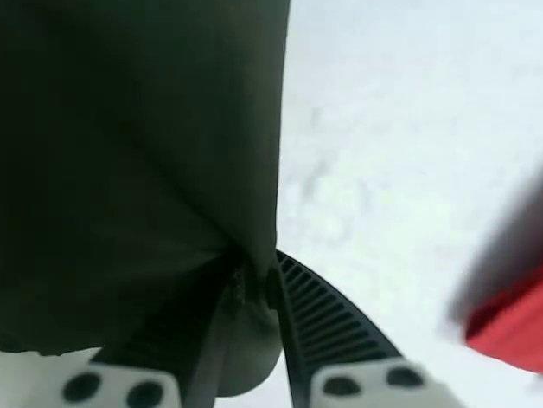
The spot at (239, 262) appears at a camera distance of 5.0 inches.
The spot at (462, 244) appears at a camera distance of 7.2 inches.
The spot at (500, 320) appears at a camera distance of 6.9 inches.
The spot at (528, 281) appears at a camera distance of 6.6 inches.
